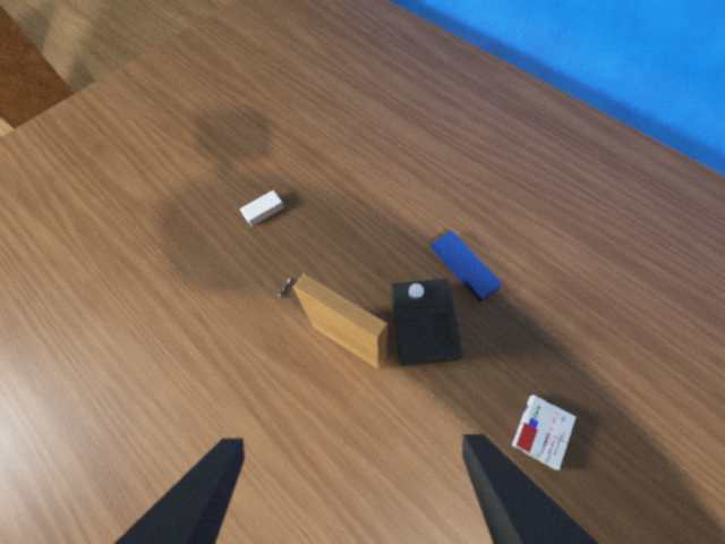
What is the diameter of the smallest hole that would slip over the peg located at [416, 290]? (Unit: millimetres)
16 mm.
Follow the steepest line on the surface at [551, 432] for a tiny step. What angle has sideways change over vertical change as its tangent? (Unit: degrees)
90°.
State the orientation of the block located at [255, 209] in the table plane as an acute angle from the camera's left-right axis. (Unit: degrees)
35°.
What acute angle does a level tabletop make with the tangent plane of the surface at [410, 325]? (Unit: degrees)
0°.
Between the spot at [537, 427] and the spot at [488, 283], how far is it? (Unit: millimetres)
152 mm.
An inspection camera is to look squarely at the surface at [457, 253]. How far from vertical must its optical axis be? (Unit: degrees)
0°.
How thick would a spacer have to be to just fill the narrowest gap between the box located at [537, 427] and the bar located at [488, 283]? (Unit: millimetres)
108 mm.
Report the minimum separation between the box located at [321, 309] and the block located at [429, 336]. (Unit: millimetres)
14 mm.
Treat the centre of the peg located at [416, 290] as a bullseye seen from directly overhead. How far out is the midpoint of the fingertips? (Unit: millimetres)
165 mm.
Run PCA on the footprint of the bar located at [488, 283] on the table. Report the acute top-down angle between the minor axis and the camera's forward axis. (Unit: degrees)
55°.
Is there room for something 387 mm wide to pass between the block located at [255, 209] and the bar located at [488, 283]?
No.
